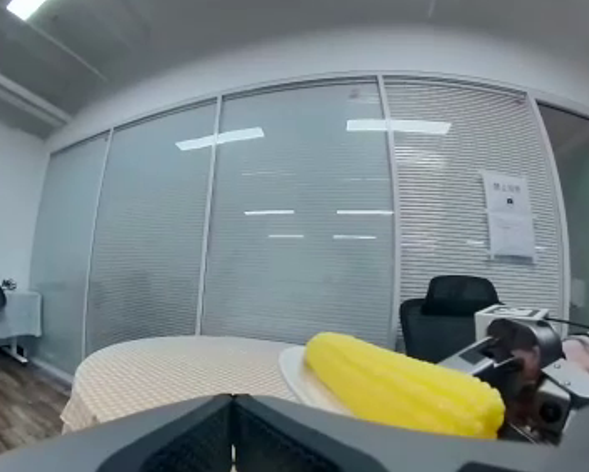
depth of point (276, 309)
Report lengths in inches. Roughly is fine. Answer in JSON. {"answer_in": 53}
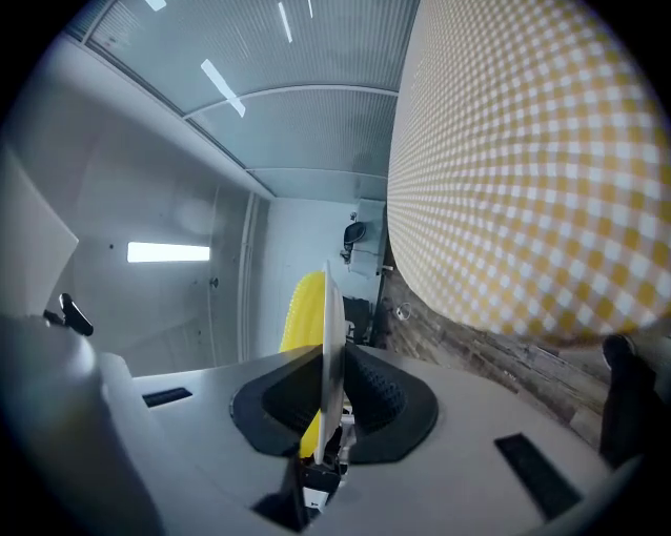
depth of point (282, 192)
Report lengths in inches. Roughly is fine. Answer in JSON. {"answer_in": 104}
